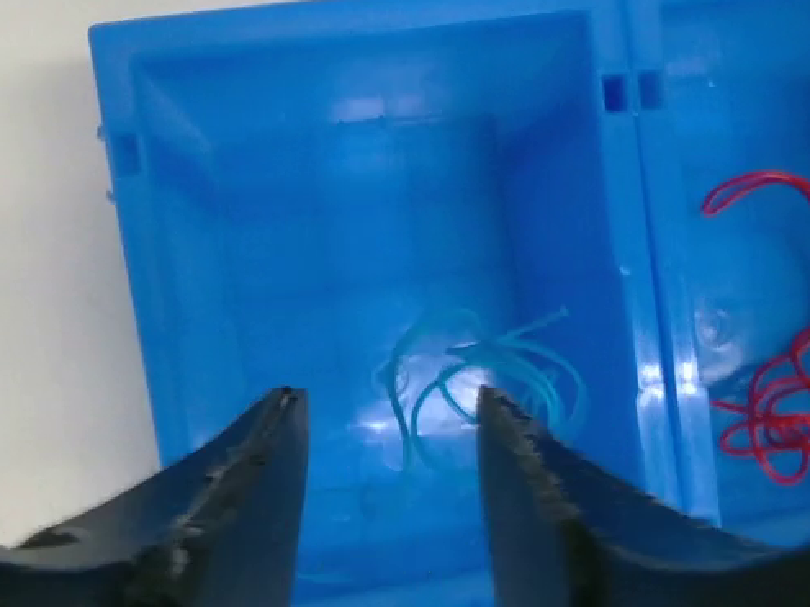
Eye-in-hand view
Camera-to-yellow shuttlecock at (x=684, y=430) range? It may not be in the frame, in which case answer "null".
null
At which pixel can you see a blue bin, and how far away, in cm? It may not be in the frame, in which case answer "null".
(x=187, y=326), 21.9cm
